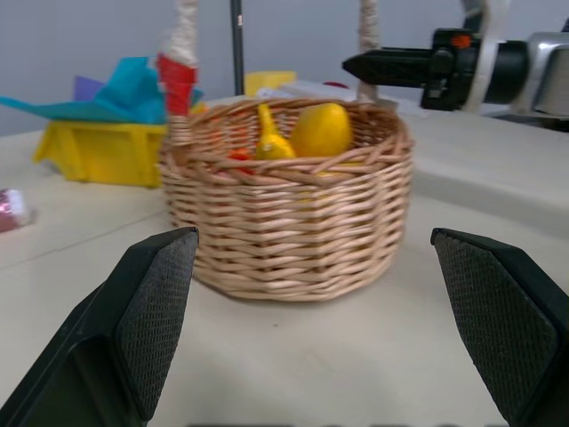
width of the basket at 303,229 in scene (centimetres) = 17.8
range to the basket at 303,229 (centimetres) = 22.4
